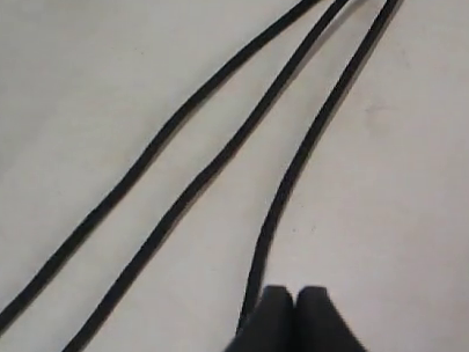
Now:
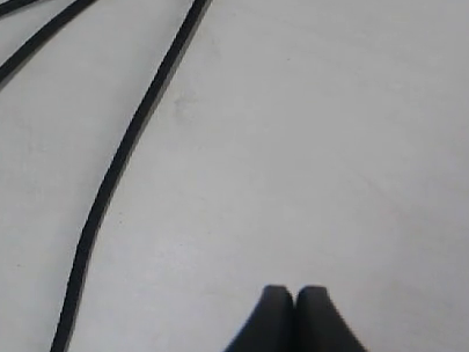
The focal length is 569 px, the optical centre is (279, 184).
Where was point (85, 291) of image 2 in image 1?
hidden
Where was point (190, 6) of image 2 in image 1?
[379, 22]
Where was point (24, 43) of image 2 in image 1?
[222, 62]
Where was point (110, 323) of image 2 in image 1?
hidden
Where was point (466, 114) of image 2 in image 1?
out of view
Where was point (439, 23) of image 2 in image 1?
out of view
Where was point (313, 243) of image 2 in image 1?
out of view
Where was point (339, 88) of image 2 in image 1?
out of view
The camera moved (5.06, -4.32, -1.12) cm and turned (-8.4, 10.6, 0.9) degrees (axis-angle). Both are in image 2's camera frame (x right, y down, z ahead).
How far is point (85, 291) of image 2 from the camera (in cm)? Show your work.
In image 1: hidden, so can't triangulate
Depth by eye ≈ 30.5 cm
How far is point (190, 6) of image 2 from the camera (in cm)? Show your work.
In image 1: (379, 22)
Lens distortion: small
Without the rotation = (379, 22) rotated by (8.4, -10.6, -0.9) degrees = (272, -71)
Disparity in x = 272 - 190 = 82 px
Pixels from centre = 272 - 279 = -7 px
Depth = (focal length · move right - pixels from centre · move ahead) / disparity = (569 · 5.06 - (-7) · (-1.12)) / 82 = (2879.14 - 7.84) / 82 = 2871.3 / 82 = 35.0 cm
